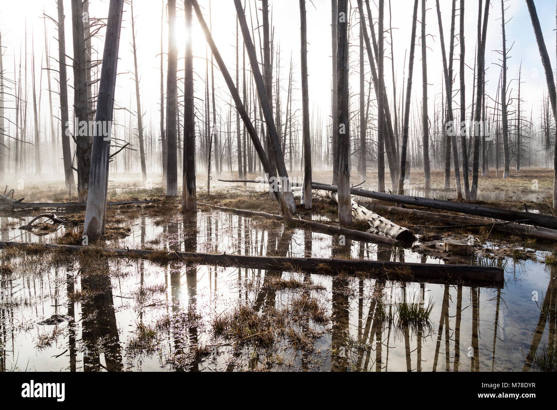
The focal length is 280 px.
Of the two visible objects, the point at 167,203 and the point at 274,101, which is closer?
the point at 167,203

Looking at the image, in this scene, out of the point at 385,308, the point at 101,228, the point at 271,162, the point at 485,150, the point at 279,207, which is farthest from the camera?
the point at 485,150

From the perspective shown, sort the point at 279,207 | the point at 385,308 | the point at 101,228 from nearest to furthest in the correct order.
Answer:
1. the point at 385,308
2. the point at 101,228
3. the point at 279,207

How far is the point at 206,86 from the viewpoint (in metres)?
26.1

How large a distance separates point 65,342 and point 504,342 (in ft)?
13.2

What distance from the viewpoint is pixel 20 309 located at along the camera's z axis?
10.6 ft

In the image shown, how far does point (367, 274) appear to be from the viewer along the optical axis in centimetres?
431

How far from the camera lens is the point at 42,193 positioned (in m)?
16.7

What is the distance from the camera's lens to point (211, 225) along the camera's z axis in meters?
8.49

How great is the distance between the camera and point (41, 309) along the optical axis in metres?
3.21

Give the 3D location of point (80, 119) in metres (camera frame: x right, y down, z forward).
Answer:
(-7.40, -3.20, 10.40)

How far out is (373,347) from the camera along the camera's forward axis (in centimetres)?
249

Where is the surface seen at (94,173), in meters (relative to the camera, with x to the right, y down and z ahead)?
(-4.04, -0.68, 6.12)

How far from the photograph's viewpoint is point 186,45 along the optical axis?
10.1 meters

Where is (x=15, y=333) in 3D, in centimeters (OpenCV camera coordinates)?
(-259, 126, 274)

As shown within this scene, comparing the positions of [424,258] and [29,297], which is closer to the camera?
[29,297]

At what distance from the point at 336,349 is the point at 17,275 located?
4.96 m

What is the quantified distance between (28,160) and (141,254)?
221 ft

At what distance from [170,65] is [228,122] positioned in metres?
31.4

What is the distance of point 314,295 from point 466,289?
6.87ft

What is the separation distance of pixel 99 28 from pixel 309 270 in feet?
32.1

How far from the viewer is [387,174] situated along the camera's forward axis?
3816cm
